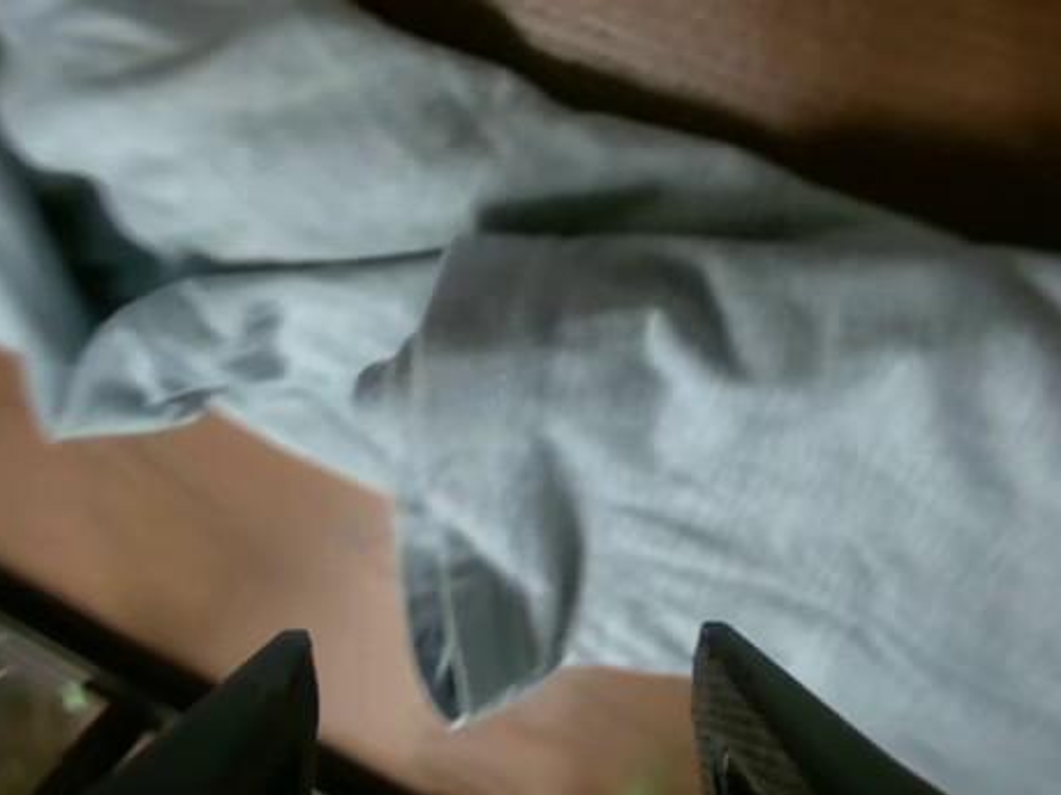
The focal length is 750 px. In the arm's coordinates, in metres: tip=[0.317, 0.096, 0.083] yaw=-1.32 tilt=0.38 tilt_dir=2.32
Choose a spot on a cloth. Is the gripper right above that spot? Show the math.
Cloth: at (708, 400)
Going straight down, the gripper lands at: (601, 441)
Offset right in the image ≈ 0.017 m
Offset up in the image ≈ 0.011 m
Image right, in the arm's axes = (cos(yaw), sin(yaw)) = (cos(-1.32), sin(-1.32)) = (0.248, -0.969)
Image up, in the arm's axes = (-sin(yaw), cos(yaw)) = (0.969, 0.248)
Move = offset right * image right + offset up * image up = 0.017 * (0.248, -0.969) + 0.011 * (0.969, 0.248) = (0.015, -0.014) m
New position = tip + move = (0.317, 0.096) + (0.015, -0.014) = (0.332, 0.082) m
Length of the move = sqrt(0.015^2 + (-0.014)^2) = 0.021 m
Lined up (within 0.02 m)? 0.021 >= 0.02, so no
